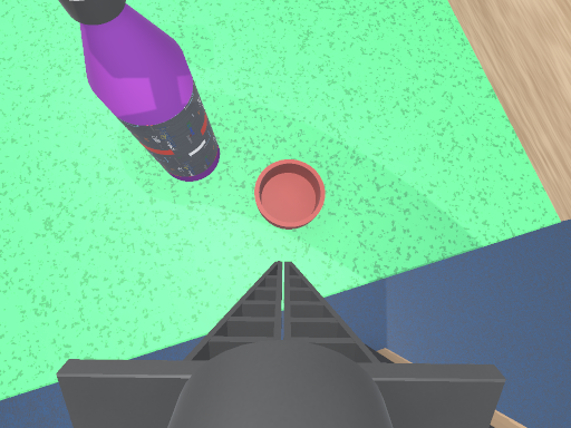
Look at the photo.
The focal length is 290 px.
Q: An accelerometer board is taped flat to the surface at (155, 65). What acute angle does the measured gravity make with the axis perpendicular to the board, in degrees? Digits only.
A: 64
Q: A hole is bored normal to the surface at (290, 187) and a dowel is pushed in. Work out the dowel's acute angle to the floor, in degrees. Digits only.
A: 90
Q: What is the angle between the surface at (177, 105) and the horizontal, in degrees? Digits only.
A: 90
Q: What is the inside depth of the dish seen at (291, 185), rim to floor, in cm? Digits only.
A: 2.3
